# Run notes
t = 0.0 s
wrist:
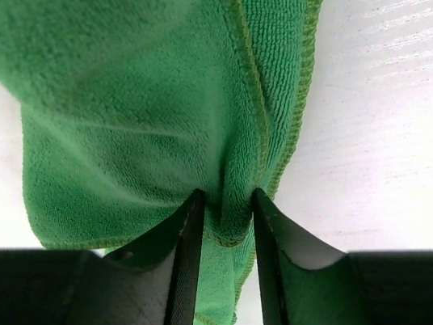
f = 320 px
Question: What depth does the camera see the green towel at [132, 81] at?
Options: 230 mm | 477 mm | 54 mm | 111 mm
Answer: 111 mm

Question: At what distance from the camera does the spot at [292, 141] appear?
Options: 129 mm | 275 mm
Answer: 129 mm

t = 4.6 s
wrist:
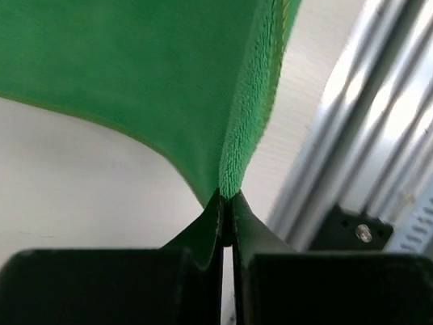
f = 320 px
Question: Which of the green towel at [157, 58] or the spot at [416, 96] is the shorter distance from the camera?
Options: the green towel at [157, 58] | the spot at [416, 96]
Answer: the green towel at [157, 58]

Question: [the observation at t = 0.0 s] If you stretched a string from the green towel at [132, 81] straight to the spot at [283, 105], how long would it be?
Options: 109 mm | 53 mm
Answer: 53 mm

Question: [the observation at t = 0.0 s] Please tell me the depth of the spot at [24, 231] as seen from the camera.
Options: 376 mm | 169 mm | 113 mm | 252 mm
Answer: 252 mm

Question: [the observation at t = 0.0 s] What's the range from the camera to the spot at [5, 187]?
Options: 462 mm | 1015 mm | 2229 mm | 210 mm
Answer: 210 mm

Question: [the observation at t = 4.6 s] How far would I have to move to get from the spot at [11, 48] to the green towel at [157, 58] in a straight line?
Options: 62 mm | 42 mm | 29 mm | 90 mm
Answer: 90 mm

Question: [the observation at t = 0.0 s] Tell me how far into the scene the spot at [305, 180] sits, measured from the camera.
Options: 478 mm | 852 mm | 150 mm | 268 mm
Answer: 150 mm

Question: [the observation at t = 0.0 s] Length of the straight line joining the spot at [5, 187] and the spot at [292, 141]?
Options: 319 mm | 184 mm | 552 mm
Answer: 184 mm

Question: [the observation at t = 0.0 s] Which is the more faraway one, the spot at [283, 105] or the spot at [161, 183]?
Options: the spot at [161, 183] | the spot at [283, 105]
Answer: the spot at [161, 183]

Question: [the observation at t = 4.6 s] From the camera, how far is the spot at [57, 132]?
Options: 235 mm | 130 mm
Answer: 235 mm

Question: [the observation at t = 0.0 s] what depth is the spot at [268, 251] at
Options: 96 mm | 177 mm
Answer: 96 mm

